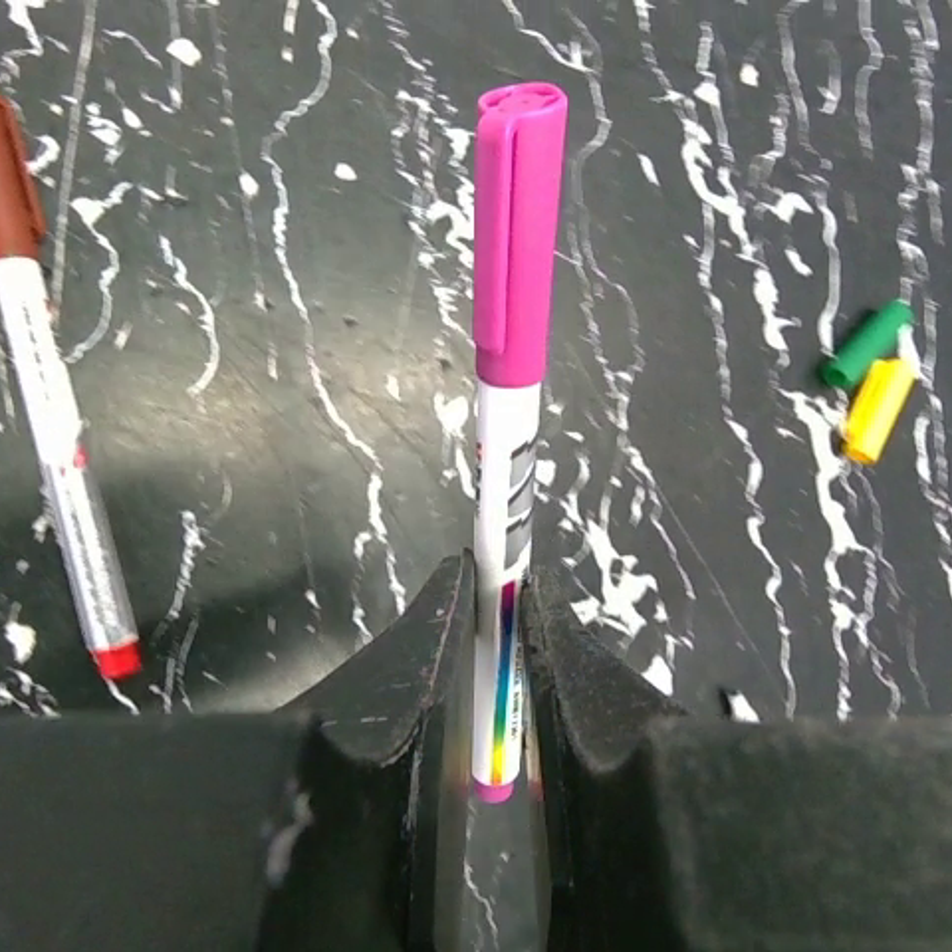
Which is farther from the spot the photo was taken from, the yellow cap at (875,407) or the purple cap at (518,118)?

The yellow cap

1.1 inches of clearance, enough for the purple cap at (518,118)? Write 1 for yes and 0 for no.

1

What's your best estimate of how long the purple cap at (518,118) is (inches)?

1.6 inches

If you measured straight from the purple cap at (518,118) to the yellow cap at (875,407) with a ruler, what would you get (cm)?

23.4 centimeters

